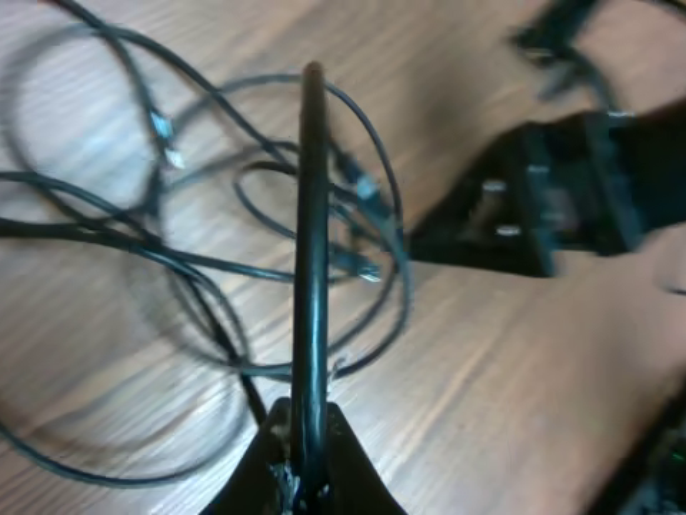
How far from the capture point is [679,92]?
49.2cm

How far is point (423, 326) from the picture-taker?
0.34 m

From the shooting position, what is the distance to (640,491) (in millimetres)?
431

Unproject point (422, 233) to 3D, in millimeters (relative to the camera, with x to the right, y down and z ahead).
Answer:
(43, -13, 256)

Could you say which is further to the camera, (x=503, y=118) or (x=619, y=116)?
(x=503, y=118)

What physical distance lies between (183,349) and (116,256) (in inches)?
2.52

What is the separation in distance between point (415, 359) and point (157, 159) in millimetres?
220

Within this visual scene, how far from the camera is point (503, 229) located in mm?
220

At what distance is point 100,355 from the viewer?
0.24 meters

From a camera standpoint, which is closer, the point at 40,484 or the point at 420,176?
the point at 40,484

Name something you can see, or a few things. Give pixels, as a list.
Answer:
- cables (392, 183)

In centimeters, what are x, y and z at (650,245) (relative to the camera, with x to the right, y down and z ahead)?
(30.4, -1.2, 47.7)

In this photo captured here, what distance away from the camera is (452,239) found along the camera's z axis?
0.24 m

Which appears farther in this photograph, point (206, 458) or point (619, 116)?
point (206, 458)

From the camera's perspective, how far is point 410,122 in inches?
13.14

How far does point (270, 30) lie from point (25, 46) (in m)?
0.13

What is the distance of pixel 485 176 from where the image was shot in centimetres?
22.7

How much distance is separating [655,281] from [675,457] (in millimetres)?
164
